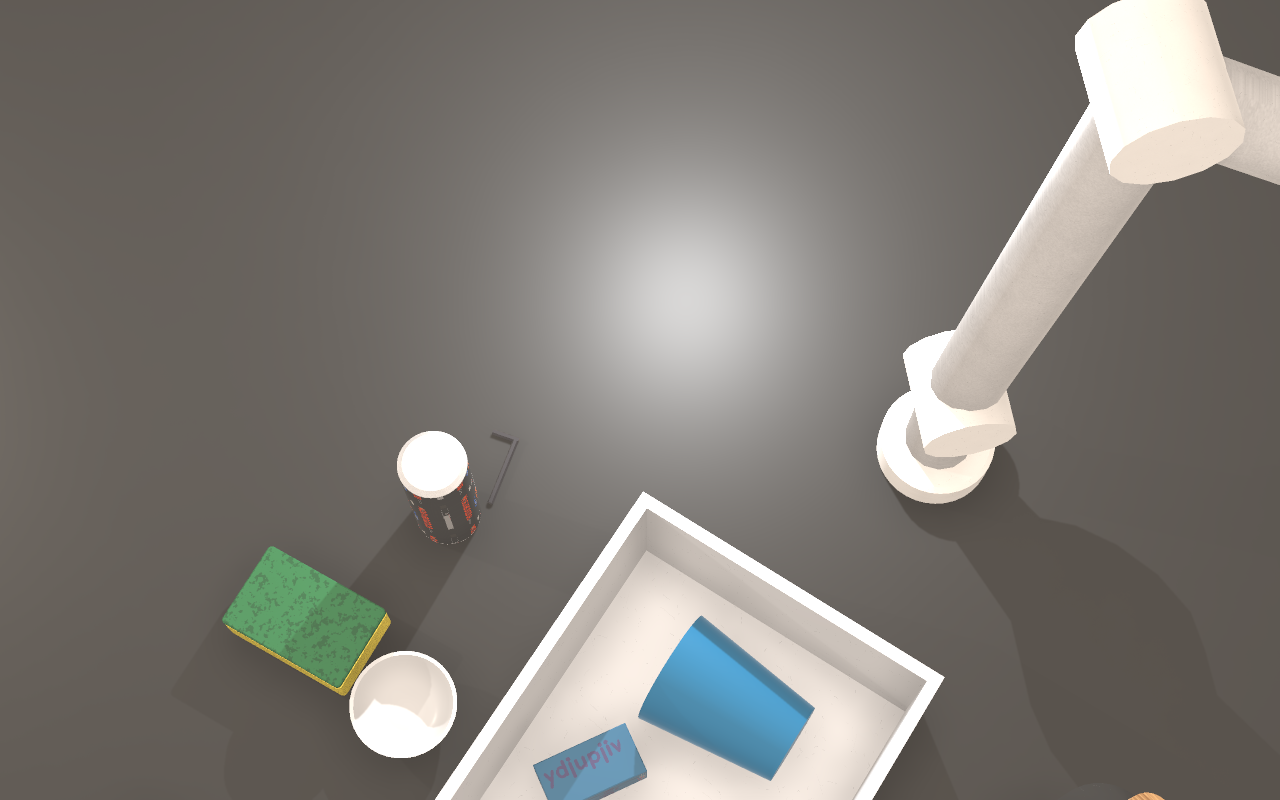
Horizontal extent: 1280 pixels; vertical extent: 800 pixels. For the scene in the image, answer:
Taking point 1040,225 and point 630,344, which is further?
point 630,344

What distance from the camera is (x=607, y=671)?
4.697ft

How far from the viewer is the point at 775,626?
1432mm

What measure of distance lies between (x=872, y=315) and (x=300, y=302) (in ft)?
1.60

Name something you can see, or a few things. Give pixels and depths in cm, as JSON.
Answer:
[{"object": "bowl", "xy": [403, 704], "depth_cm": 142.2}, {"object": "can", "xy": [439, 486], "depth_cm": 134.8}]

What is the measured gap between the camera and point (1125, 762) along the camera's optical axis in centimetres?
141.0

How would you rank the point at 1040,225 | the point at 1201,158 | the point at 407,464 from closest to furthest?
the point at 1201,158 → the point at 1040,225 → the point at 407,464

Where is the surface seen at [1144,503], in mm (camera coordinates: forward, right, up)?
(1483, 413, -85)

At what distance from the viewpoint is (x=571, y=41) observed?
163.6cm

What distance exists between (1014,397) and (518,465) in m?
0.42

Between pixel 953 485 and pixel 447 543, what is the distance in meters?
0.41

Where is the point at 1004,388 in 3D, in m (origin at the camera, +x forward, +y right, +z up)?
(1.303, 0.262, 0.008)

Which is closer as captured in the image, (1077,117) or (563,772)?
(563,772)

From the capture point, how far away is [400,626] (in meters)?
1.45

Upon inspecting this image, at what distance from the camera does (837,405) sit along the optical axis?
151.3 cm

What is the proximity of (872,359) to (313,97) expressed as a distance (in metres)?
0.55

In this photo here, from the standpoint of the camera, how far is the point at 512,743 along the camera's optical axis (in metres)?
1.39

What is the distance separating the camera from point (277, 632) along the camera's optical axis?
1408 millimetres
